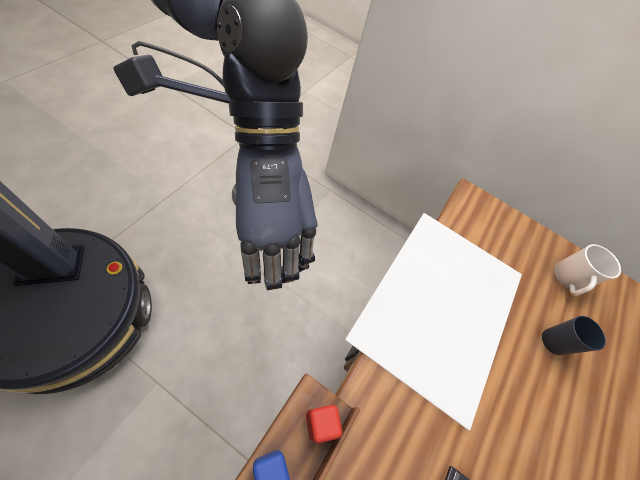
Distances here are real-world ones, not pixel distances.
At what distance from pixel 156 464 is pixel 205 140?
150.5 centimetres

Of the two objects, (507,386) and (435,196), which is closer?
(507,386)

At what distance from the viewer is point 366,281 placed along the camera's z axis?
1527 millimetres

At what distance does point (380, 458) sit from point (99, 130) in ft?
6.481

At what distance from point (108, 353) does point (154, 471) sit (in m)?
0.423

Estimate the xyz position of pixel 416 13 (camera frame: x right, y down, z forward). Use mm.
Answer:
(308, -723, 1009)

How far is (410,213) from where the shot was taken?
5.363 ft

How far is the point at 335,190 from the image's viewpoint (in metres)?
1.769

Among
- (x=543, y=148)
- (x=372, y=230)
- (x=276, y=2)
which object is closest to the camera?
(x=276, y=2)

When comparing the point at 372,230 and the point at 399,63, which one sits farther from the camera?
the point at 372,230

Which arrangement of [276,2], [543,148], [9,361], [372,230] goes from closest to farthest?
[276,2], [9,361], [543,148], [372,230]

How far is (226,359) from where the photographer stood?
1255 millimetres

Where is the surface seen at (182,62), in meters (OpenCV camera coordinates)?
(-0.903, -1.166, 2.075)

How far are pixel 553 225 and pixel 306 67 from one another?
187.5 centimetres

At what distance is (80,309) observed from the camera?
3.329ft

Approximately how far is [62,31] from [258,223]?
8.866ft

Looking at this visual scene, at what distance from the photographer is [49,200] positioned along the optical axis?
1453 millimetres

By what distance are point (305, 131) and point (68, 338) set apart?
5.072 ft

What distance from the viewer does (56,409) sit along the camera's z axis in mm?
1088

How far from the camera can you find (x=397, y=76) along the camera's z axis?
1.182m

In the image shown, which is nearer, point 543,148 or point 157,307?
point 543,148

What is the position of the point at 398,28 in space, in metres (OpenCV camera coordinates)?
(0.265, -0.715, 1.068)

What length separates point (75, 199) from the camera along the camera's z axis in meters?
1.477
